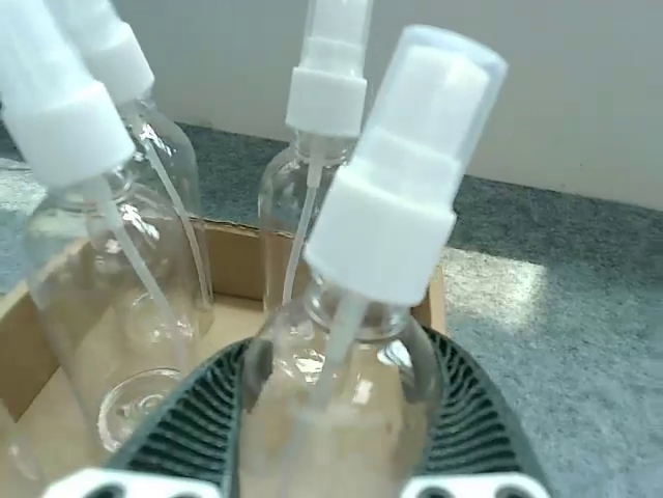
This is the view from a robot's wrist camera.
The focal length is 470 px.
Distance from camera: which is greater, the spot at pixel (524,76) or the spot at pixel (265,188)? the spot at pixel (524,76)
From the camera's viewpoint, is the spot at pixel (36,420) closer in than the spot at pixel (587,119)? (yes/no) yes
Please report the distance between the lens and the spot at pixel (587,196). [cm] approx. 35.0 cm
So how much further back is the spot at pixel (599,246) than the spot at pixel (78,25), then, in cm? approx. 17.2 cm
